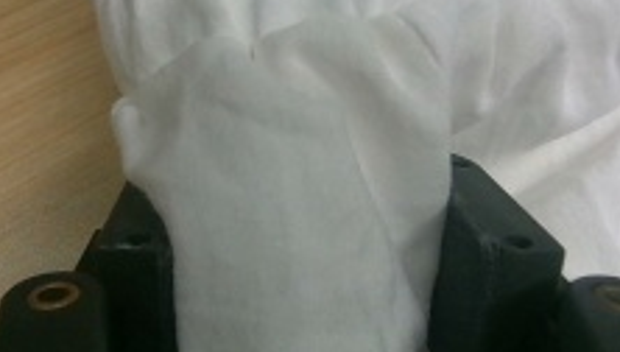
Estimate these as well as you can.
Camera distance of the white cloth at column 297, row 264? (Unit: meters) Around 0.08 meters.
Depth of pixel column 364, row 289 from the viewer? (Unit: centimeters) Around 8 centimeters.
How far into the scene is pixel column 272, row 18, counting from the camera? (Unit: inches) Around 4 inches.
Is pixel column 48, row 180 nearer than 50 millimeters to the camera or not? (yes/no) No.
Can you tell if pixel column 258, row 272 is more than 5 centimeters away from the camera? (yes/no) Yes.
